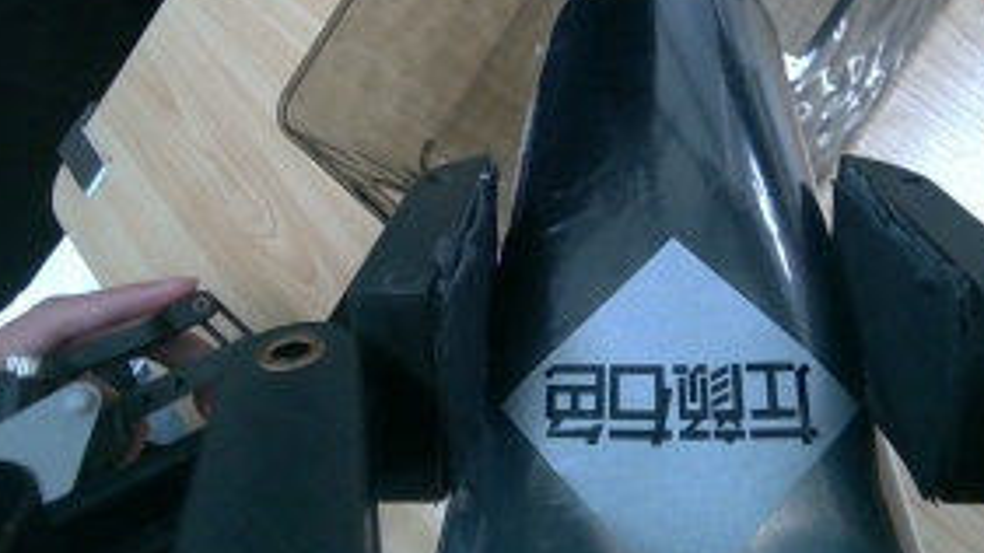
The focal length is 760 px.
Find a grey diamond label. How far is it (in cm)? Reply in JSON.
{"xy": [681, 407], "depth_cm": 7.8}
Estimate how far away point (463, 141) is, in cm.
32.3
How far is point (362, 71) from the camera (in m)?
0.285
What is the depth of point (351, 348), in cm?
6.8
